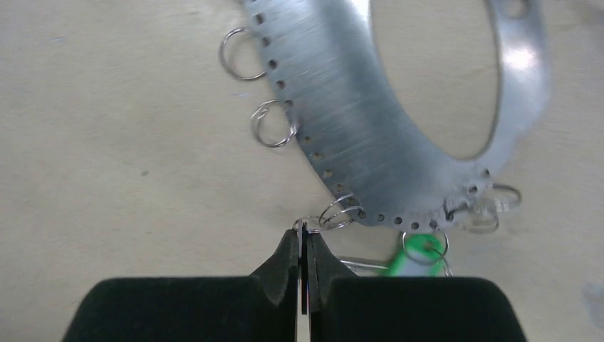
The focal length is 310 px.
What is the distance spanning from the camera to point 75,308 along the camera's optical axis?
196mm

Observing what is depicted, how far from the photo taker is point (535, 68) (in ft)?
0.453

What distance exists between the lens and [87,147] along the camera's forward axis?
0.531ft

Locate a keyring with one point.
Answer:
(293, 128)

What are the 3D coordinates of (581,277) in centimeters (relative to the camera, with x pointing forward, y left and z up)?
(16.9, -15.1, -5.6)

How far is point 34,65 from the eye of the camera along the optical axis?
0.150 meters

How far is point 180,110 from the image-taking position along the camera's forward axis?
0.502ft

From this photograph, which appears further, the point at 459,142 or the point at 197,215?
the point at 197,215

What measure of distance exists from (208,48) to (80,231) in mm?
130

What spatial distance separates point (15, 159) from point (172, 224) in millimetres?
91

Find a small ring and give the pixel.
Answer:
(340, 214)

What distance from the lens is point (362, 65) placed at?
14.1cm

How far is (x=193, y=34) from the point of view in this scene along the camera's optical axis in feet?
0.466

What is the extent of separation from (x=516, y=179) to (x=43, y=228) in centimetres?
26.2

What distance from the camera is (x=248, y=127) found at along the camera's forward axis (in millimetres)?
154

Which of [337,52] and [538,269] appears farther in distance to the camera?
[538,269]

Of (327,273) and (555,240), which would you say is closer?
(327,273)

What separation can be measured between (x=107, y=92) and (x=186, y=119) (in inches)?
1.62

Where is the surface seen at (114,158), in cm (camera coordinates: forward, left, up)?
(16.3, 10.3, 0.9)
